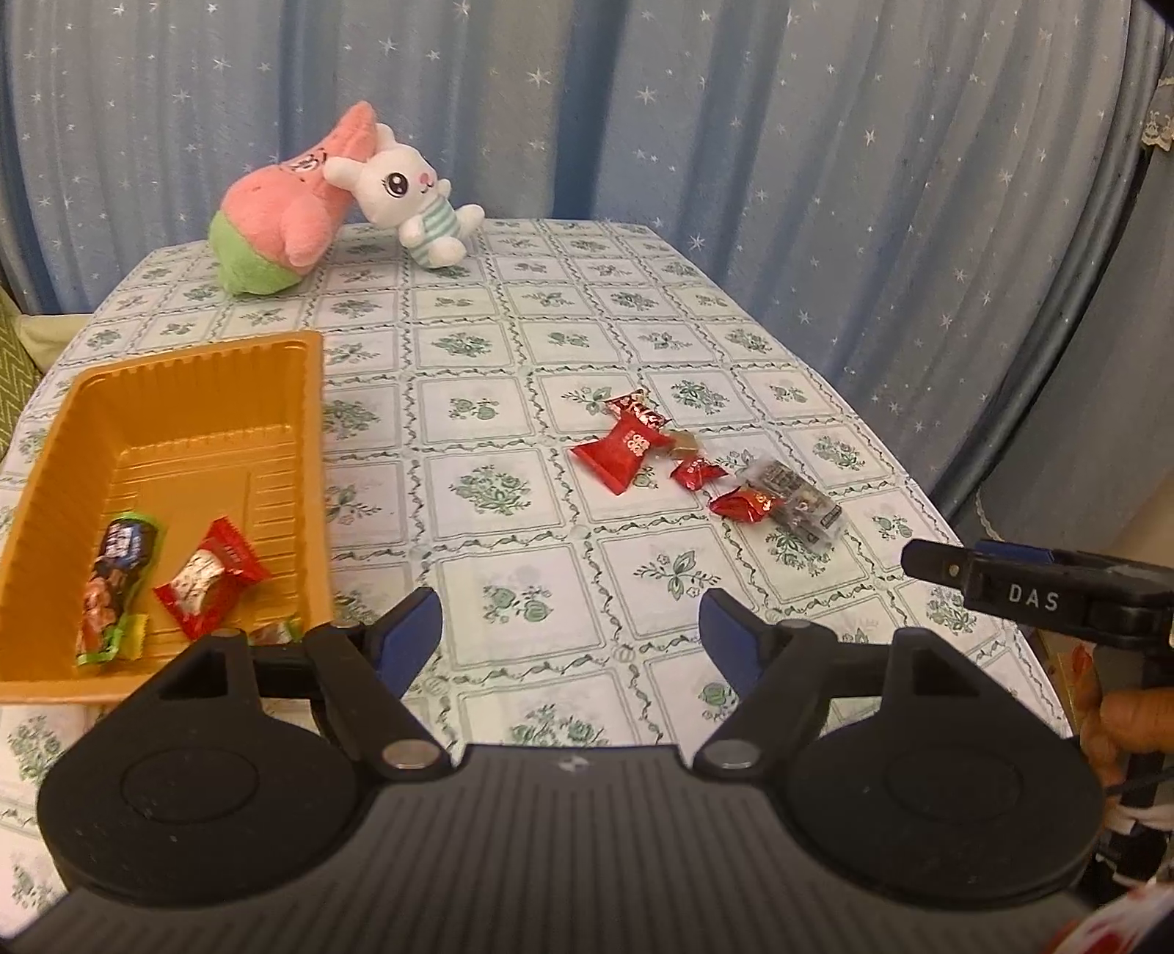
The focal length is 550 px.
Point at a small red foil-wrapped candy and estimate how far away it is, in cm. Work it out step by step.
Location: (617, 455)
Endpoints: (595, 473), (643, 421)
Size in pixels = sqrt((643 - 595)^2 + (473 - 421)^2) = 71 px
Real size: about 5.3 cm
Distance = focal length * real size / size in pixels = 550 * 5.3 / 71 = 41.1 cm
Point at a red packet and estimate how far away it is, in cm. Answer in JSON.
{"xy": [221, 568], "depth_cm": 24.4}
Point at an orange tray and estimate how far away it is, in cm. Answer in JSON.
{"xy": [189, 439], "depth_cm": 34.7}
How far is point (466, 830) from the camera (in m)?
0.048
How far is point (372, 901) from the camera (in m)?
0.036
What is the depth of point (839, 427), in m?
0.479
